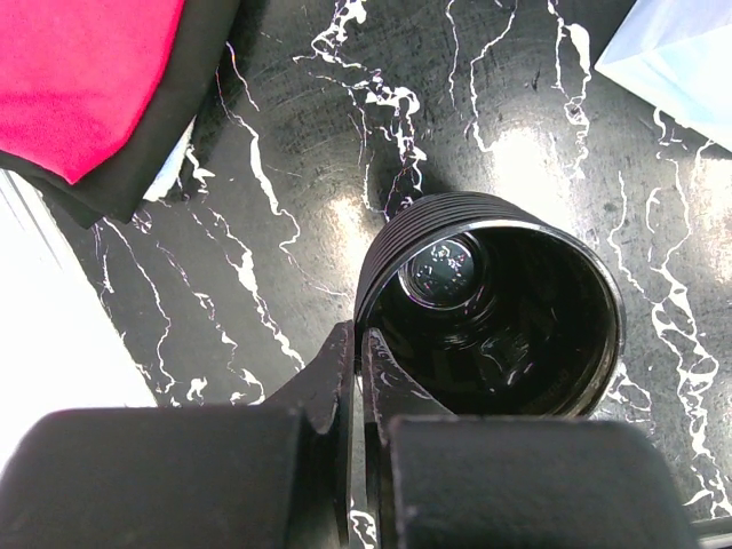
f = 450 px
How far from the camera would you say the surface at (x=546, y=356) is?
0.184 m
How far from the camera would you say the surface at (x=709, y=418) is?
0.315 m
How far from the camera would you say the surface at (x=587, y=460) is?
0.032 m
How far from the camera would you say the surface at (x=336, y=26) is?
0.250 m
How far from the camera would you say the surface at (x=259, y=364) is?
0.323 m
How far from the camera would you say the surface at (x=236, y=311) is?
0.310 m
